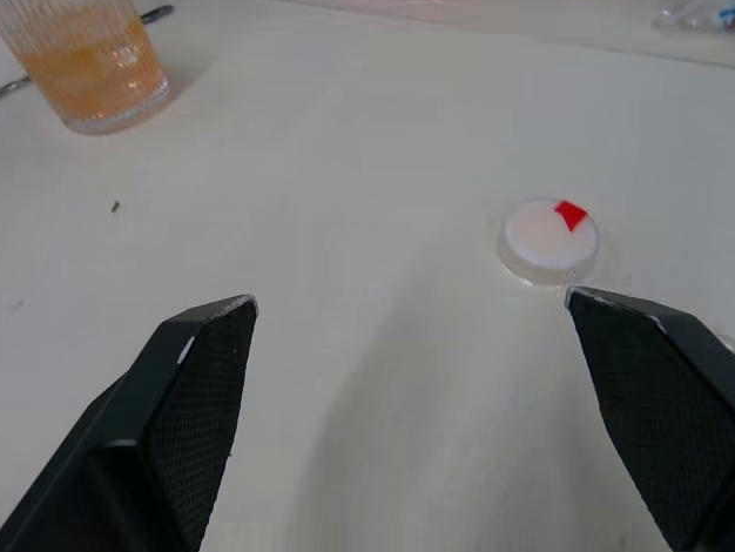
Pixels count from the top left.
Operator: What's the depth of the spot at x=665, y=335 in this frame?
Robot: 70mm
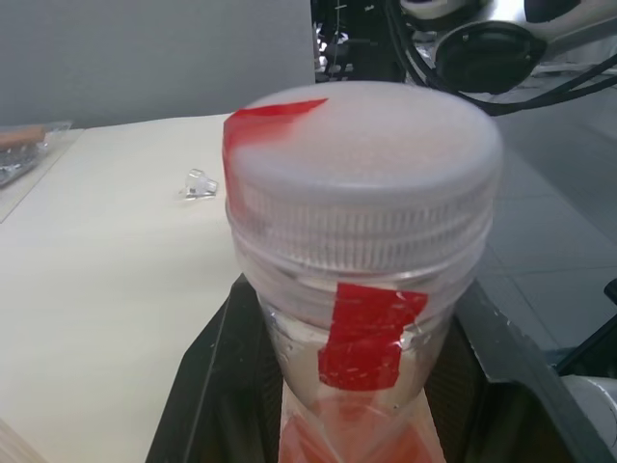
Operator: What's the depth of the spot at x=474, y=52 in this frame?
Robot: 263mm
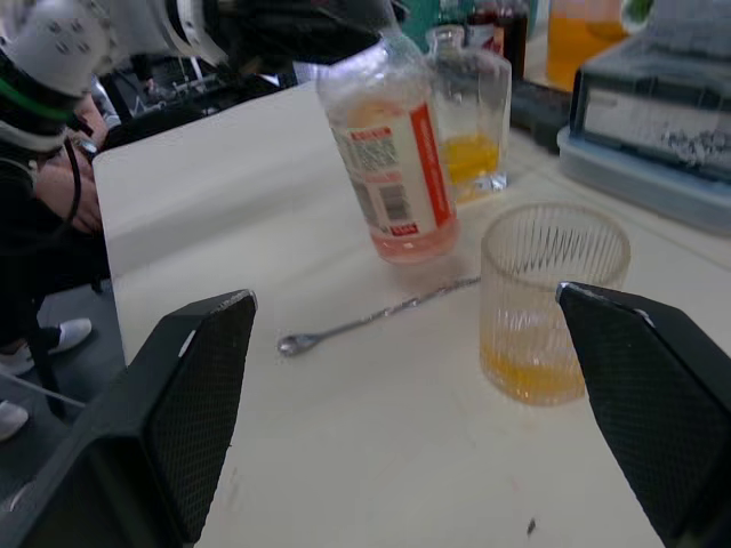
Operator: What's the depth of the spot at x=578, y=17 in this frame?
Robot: 488mm
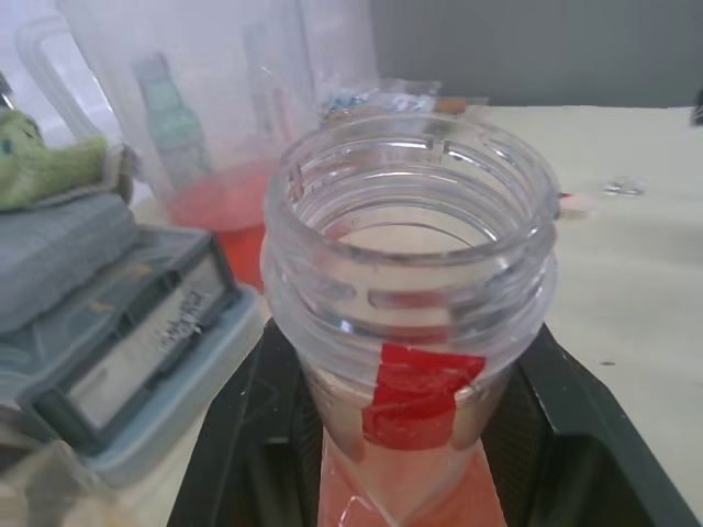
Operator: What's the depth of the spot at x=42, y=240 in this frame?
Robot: 276mm
